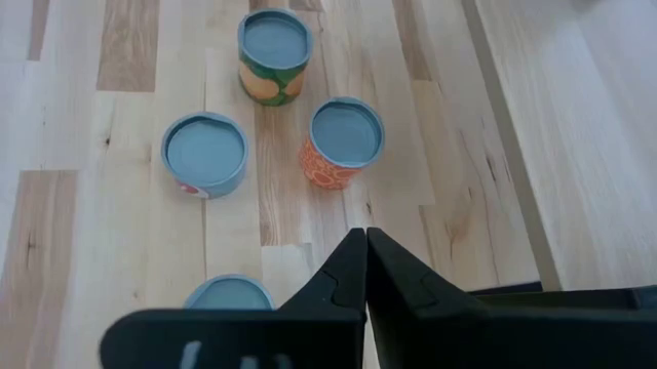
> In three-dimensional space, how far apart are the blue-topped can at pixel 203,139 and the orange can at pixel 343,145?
4.5 inches
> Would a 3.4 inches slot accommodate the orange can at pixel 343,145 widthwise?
yes
